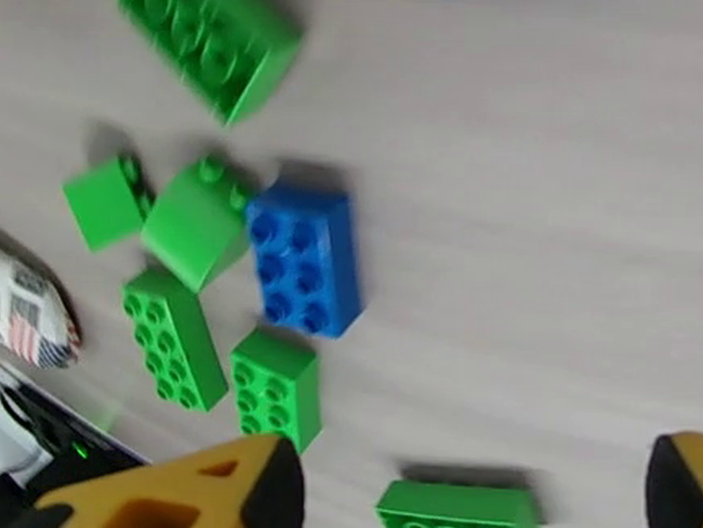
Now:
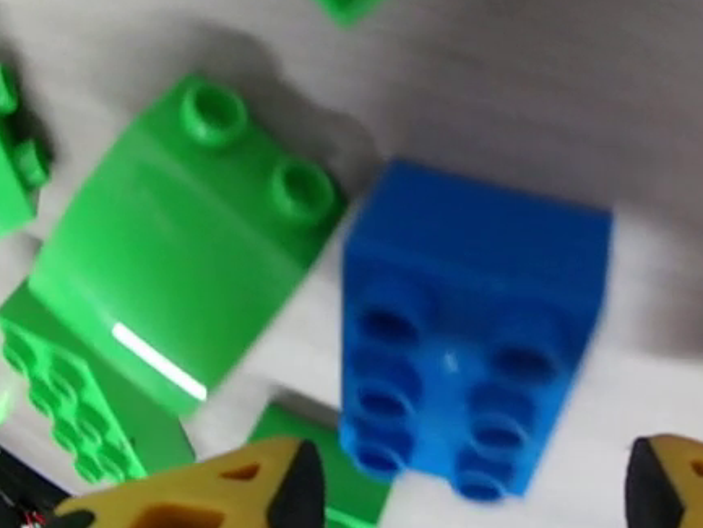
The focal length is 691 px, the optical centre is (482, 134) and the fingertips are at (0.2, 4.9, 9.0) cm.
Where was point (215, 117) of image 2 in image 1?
[212, 170]
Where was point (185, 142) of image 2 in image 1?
[200, 179]
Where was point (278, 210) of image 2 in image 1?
[234, 207]
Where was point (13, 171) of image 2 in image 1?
[136, 205]
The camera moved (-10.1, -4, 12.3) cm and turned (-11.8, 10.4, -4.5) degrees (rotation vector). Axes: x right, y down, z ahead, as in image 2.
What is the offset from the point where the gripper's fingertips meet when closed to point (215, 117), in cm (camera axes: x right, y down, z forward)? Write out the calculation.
Same point in image 1: (212, 170)
Lens distortion: too large to triangulate
Estimated depth ≈ 8.8 cm
Right of the camera ≈ -3.6 cm
Down from the camera ≈ -0.2 cm
Offset = (right, down, depth) - fingertips = (-3.6, -0.2, 8.8) - (0.2, 4.9, 9.0) = (-3.8, -5.1, -0.2) cm
Would the fingertips close on that exact spot? no
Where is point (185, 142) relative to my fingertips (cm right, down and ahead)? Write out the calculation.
Same point in image 1: (200, 179)
Lens distortion: too large to triangulate
Estimated depth ≈ 8.3 cm
Right of the camera ≈ -3.8 cm
Down from the camera ≈ 0.1 cm
Offset = (right, down, depth) - fingertips = (-3.8, 0.1, 8.3) - (0.2, 4.9, 9.0) = (-4.0, -4.8, -0.7) cm
Would the fingertips close on that exact spot? no
